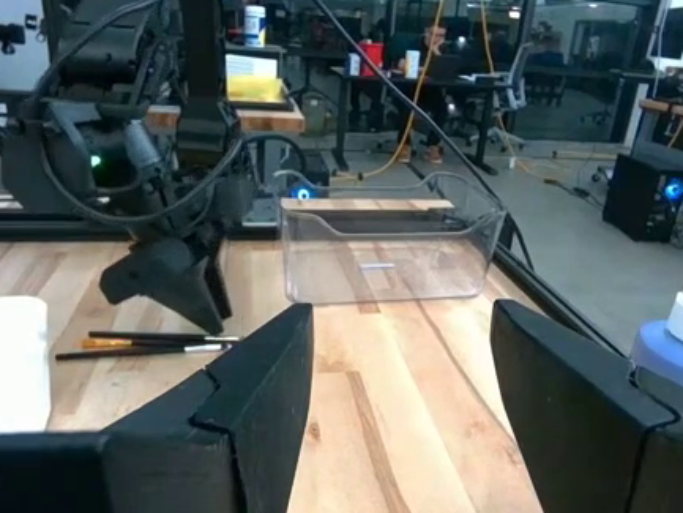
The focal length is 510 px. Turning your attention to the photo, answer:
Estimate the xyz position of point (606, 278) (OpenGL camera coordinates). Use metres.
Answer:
(1.403, -0.117, -2.651)

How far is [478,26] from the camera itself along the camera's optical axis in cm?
410.5

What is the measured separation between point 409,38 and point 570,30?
5.751 ft

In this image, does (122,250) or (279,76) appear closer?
(122,250)

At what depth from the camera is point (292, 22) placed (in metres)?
4.075

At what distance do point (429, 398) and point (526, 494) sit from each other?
10.7 cm

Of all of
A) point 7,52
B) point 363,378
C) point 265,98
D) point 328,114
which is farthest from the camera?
point 328,114

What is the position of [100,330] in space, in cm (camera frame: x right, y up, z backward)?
(-22.3, -6.8, -48.7)

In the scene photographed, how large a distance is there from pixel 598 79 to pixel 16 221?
4.881m

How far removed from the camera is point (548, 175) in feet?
14.481

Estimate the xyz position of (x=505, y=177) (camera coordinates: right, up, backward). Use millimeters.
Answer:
(1460, 702, -4484)

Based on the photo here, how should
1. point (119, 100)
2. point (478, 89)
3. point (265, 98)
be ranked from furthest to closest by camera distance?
point (478, 89) → point (265, 98) → point (119, 100)

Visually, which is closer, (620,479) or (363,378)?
(620,479)

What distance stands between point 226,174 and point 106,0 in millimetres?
164

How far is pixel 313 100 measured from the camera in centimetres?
446.7

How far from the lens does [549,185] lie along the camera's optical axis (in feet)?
14.148

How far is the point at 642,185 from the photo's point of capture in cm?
311.4

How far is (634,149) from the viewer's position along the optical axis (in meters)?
3.341

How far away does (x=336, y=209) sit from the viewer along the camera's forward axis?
0.758m

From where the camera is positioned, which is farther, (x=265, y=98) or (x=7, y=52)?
(x=265, y=98)

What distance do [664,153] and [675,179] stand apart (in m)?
0.245

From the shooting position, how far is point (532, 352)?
8.5cm

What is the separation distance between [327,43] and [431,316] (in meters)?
3.989
